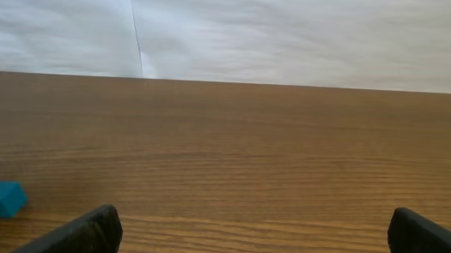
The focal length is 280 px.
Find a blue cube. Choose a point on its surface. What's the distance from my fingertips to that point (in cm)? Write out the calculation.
Where the fingertips would meet: pixel (253, 222), depth: about 9.9 cm
Blue cube: pixel (3, 198), depth: about 28.9 cm
Ahead = object depth - fingertip depth = 28.9 - 9.9 = 19.0 cm
Right of the fingertips: about -25.9 cm
Down from the fingertips: about 3.5 cm
Total distance = sqrt(ahead^2 + right^2 + down^2) = sqrt(19.0^2 + (-25.9)^2 + 3.5^2) = 32.3 cm
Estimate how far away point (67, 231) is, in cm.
7.8
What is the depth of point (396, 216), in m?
0.09
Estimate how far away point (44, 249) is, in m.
0.07
